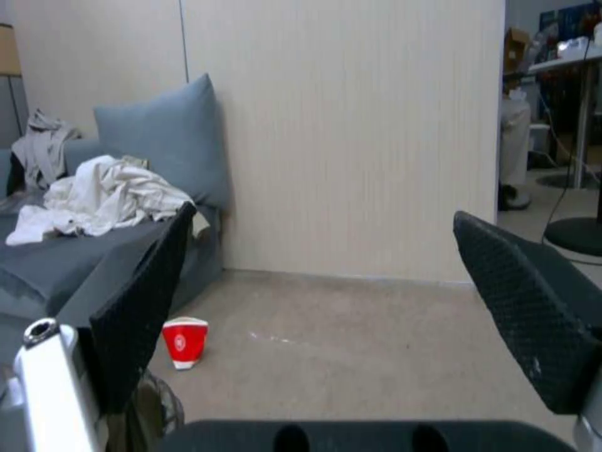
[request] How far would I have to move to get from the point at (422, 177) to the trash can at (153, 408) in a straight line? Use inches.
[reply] 41.4 inches
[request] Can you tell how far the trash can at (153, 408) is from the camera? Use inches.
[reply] 17.4 inches
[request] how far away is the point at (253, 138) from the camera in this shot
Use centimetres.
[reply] 137.4 centimetres
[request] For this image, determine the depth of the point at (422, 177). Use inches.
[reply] 46.3 inches
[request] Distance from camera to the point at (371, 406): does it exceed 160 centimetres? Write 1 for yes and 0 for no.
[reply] 0
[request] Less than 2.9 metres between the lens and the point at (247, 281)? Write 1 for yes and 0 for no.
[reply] 1
